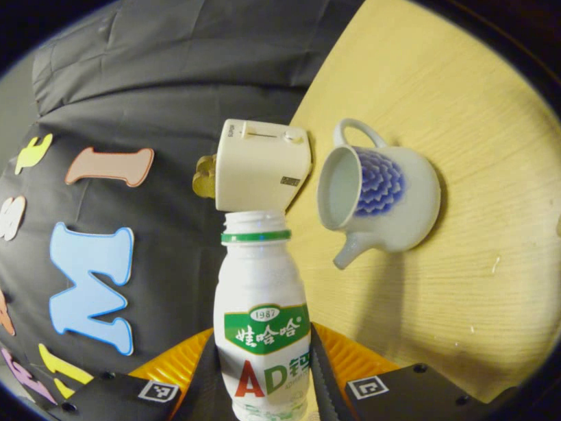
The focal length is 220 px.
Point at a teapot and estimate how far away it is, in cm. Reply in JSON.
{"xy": [388, 203], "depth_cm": 10.3}
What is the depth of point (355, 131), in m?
0.211
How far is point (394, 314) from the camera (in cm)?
13.4
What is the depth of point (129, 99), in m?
0.560
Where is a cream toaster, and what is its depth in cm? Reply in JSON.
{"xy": [261, 166], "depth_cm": 34.9}
